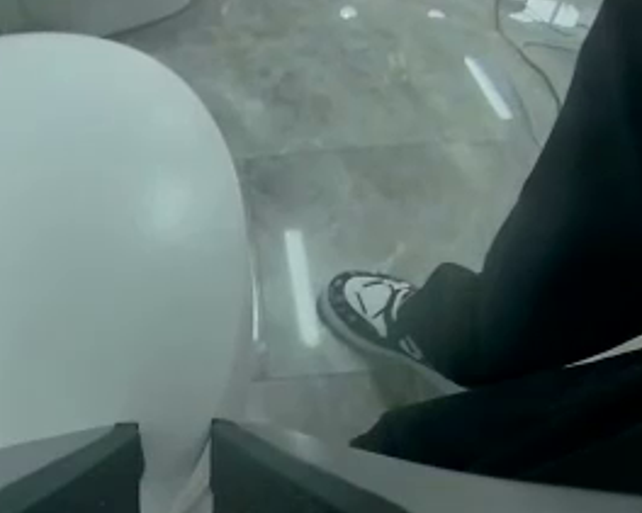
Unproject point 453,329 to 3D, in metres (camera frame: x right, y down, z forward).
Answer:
(0.145, 0.077, 0.422)

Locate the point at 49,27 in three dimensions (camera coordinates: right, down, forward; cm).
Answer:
(-66.3, -63.1, 69.2)

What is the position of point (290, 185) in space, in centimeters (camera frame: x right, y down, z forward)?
(-5.1, -12.7, 67.1)

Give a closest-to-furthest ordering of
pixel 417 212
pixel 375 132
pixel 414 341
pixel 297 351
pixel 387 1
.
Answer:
pixel 414 341 < pixel 297 351 < pixel 417 212 < pixel 375 132 < pixel 387 1

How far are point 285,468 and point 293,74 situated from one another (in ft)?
2.81

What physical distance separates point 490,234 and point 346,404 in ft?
1.30

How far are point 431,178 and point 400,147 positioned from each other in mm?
88

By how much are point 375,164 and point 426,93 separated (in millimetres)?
261

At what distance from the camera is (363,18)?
0.95 m

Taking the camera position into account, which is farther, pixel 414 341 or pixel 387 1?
pixel 387 1

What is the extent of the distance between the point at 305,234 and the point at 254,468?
1.812ft

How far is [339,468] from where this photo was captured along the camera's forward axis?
0.08 meters

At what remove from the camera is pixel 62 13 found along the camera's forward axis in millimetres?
682

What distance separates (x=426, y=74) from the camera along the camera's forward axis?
2.857 feet

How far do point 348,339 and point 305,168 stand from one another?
0.32m

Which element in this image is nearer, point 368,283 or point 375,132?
point 368,283

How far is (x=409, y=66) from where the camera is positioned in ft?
2.86

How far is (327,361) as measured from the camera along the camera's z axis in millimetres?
558

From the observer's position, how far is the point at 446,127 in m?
0.80

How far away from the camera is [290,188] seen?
668mm

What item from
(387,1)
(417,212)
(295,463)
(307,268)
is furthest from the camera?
(387,1)

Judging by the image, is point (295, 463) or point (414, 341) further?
point (414, 341)

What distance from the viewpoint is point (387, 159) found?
0.73m
